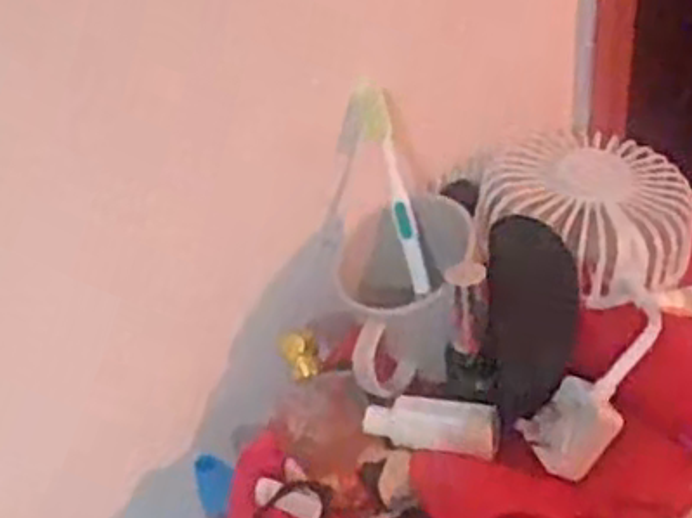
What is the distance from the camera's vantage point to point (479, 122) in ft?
3.217

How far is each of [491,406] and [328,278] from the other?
144 mm

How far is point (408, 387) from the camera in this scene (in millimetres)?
657

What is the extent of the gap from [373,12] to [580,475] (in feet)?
1.529

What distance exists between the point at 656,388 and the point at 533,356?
0.236 feet

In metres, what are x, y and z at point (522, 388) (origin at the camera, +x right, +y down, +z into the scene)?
(0.104, 0.076, 0.640)

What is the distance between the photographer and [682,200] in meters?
0.713

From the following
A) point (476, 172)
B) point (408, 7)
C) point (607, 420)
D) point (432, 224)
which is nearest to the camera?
point (607, 420)

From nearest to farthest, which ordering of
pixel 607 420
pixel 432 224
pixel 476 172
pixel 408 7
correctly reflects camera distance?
pixel 607 420, pixel 432 224, pixel 476 172, pixel 408 7

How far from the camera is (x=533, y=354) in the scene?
0.638 meters

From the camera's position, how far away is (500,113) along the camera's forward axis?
0.964 meters

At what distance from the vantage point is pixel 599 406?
23.87 inches

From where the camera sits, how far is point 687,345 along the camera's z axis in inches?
24.49

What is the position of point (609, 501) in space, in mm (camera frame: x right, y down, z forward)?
(144, 132, 601)

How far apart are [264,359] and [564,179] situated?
23.2cm

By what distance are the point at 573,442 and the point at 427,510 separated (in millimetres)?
90

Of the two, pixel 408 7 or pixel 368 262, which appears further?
pixel 408 7

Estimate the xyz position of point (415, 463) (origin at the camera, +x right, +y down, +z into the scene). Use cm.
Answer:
(4.0, 11.6, 63.0)

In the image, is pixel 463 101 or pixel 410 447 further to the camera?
pixel 463 101

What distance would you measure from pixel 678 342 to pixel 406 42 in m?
0.431

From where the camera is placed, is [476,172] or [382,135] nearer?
[382,135]

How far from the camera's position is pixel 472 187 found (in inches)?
31.15

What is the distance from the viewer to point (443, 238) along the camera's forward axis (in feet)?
2.230
